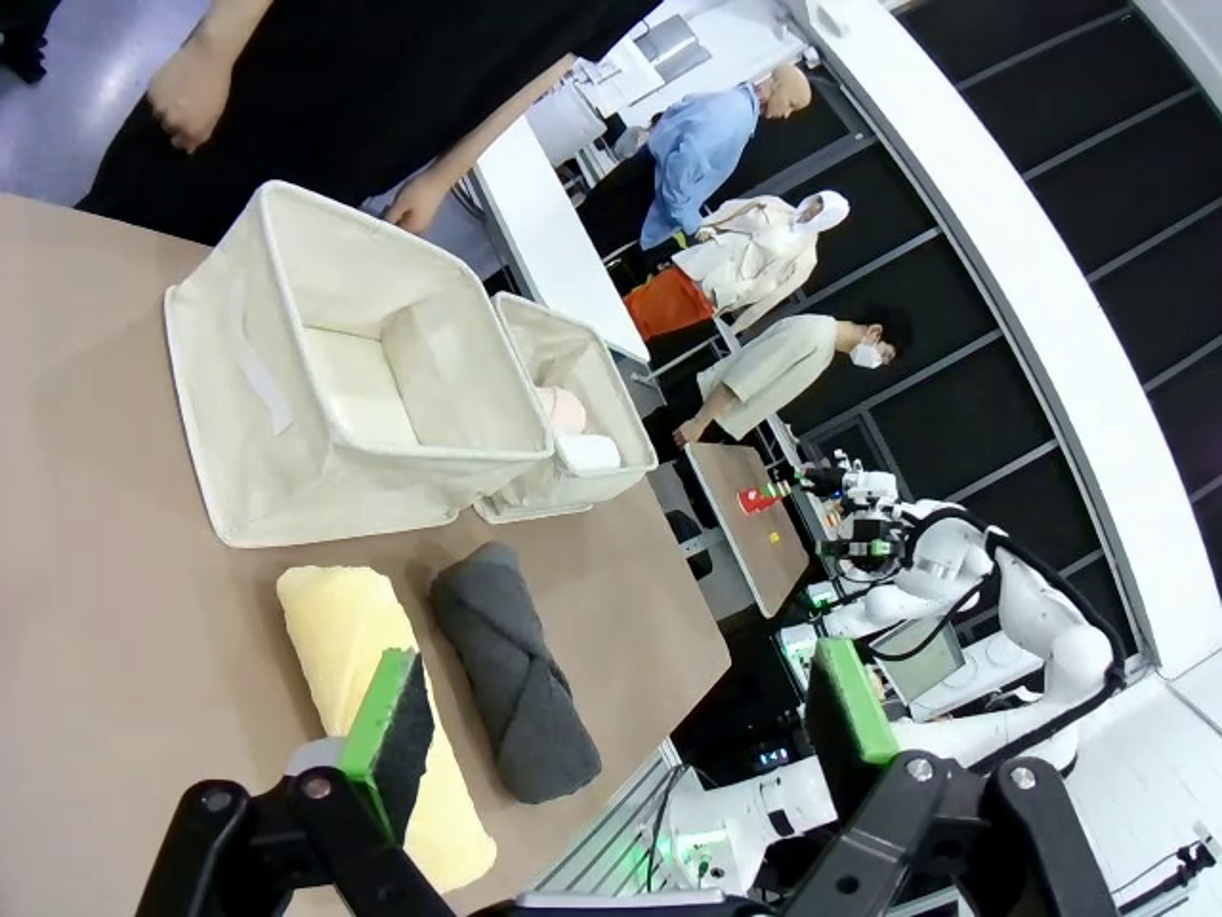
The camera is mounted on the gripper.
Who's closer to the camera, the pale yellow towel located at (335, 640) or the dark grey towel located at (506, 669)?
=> The pale yellow towel.
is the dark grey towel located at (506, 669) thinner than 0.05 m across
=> No.
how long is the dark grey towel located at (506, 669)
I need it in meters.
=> About 0.204 m.
